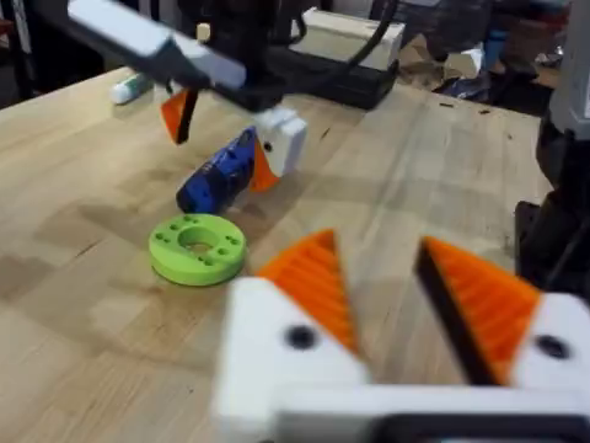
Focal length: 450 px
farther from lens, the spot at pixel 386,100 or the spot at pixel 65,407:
spot at pixel 386,100
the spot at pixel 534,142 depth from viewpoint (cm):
78.6
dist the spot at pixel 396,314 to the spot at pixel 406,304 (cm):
1.8
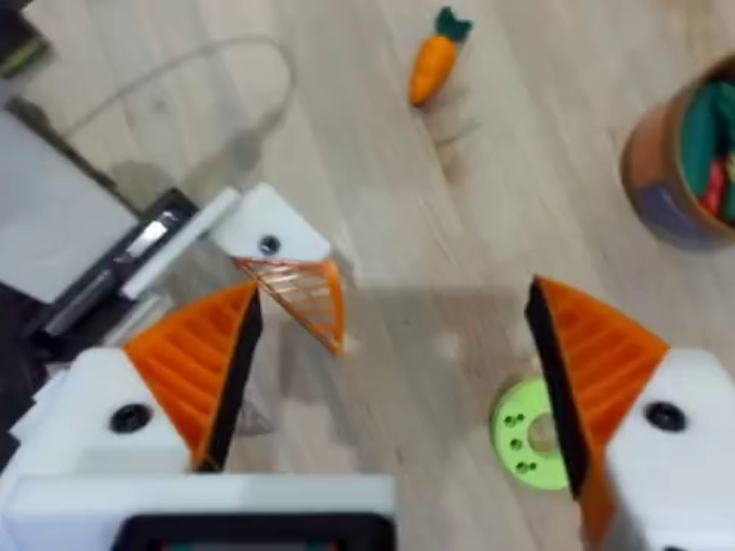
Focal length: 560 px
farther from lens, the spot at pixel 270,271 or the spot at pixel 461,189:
spot at pixel 461,189
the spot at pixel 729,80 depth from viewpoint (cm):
39.8
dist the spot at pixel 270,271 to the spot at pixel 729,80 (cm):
35.9
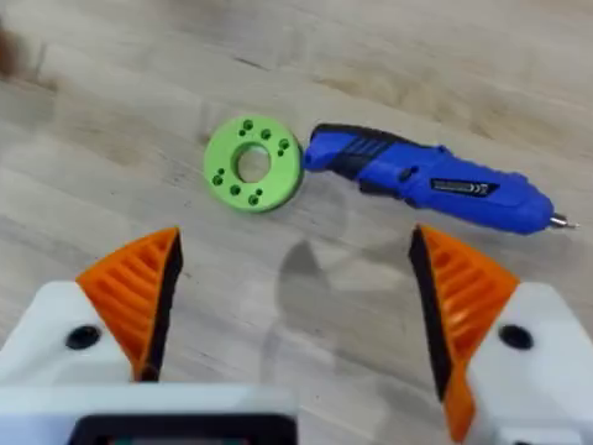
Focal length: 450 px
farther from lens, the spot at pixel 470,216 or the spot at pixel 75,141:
spot at pixel 75,141
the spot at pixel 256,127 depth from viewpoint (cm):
40.7
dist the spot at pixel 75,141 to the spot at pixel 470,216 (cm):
38.1
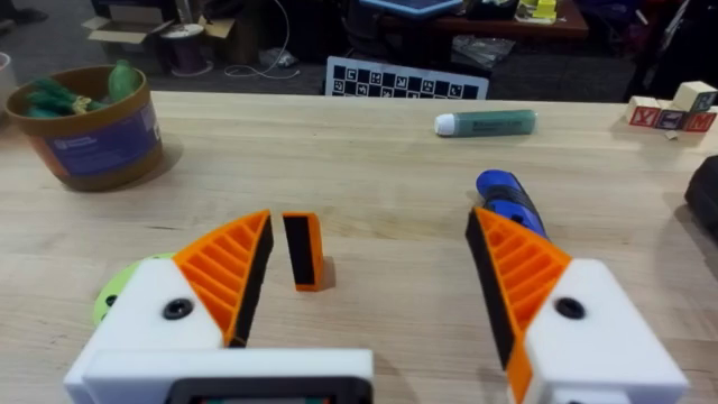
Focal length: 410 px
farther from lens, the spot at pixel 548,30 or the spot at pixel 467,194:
spot at pixel 548,30
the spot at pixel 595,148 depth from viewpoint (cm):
52.9
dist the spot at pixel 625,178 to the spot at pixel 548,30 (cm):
96.9
